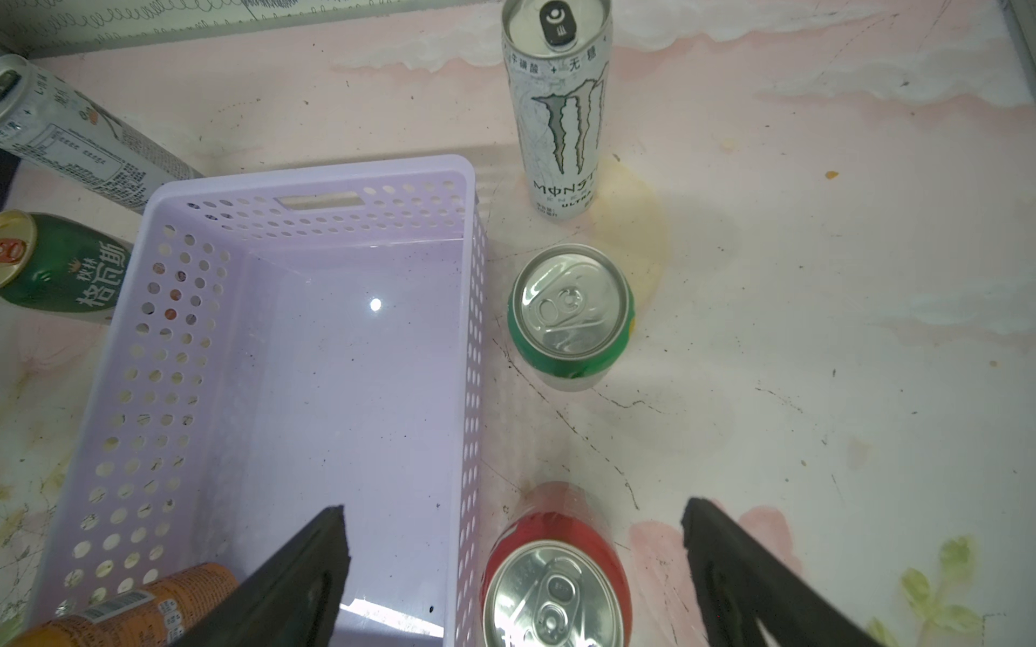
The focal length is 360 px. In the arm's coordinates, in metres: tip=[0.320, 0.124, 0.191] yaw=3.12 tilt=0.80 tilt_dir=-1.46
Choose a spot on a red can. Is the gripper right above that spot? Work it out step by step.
Red can: at (556, 587)
Spot straight below the gripper: (548, 475)
Gap right in the image ≈ 0.009 m
Gap up in the image ≈ -0.032 m
Image right, in the arm's axes = (cos(yaw), sin(yaw)) = (cos(3.12), sin(3.12)) = (-1.000, 0.022)
Image up, in the arm's axes = (-sin(yaw), cos(yaw)) = (-0.022, -1.000)
Move = gap right × image right + gap up × image up = 0.009 × (-1.000, 0.022) + (-0.032) × (-0.022, -1.000) = (-0.008, 0.032) m
Target = tip + move = (0.320, 0.124) + (-0.008, 0.032) = (0.312, 0.156) m
Length of the move = √((-0.008)² + 0.032²) = 0.033 m
Lined up (within 0.02 m)? 0.033 ≥ 0.02, so no
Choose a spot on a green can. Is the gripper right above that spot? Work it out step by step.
Green can: at (570, 306)
Spot straight below the gripper: (548, 475)
Gap right in the image ≈ 0.018 m
Gap up in the image ≈ 0.077 m
Image right, in the arm's axes = (cos(yaw), sin(yaw)) = (cos(3.12), sin(3.12)) = (-1.000, 0.022)
Image up, in the arm's axes = (-sin(yaw), cos(yaw)) = (-0.022, -1.000)
Move = gap right × image right + gap up × image up = 0.018 × (-1.000, 0.022) + 0.077 × (-0.022, -1.000) = (-0.020, -0.077) m
Target = tip + move = (0.320, 0.124) + (-0.020, -0.077) = (0.300, 0.047) m
Length of the move = √((-0.020)² + (-0.077)²) = 0.080 m
Lined up (within 0.02 m)? 0.080 ≥ 0.02, so no
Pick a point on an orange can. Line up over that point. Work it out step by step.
Orange can: at (149, 614)
Spot straight below the gripper: (548, 475)
Gap right in the image ≈ -0.234 m
Gap up in the image ≈ -0.073 m
Image right, in the arm's axes = (cos(yaw), sin(yaw)) = (cos(3.12), sin(3.12)) = (-1.000, 0.022)
Image up, in the arm's axes = (-sin(yaw), cos(yaw)) = (-0.022, -1.000)
Move = gap right × image right + gap up × image up = -0.234 × (-1.000, 0.022) + (-0.073) × (-0.022, -1.000) = (0.236, 0.068) m
Target = tip + move = (0.320, 0.124) + (0.236, 0.068) = (0.556, 0.192) m
Length of the move = √(0.236² + 0.068²) = 0.246 m
Lined up to begin with (within 0.02 m)? 0.246 ≥ 0.02, so no
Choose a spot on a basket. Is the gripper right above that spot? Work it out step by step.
Basket: at (286, 394)
Spot straight below the gripper: (548, 475)
Gap right in the image ≈ -0.218 m
Gap up in the image ≈ 0.055 m
Image right, in the arm's axes = (cos(yaw), sin(yaw)) = (cos(3.12), sin(3.12)) = (-1.000, 0.022)
Image up, in the arm's axes = (-sin(yaw), cos(yaw)) = (-0.022, -1.000)
Move = gap right × image right + gap up × image up = -0.218 × (-1.000, 0.022) + 0.055 × (-0.022, -1.000) = (0.217, -0.060) m
Target = tip + move = (0.320, 0.124) + (0.217, -0.060) = (0.537, 0.064) m
Length of the move = √(0.217² + (-0.060)²) = 0.225 m
Lined up (within 0.02 m)? 0.225 ≥ 0.02, so no
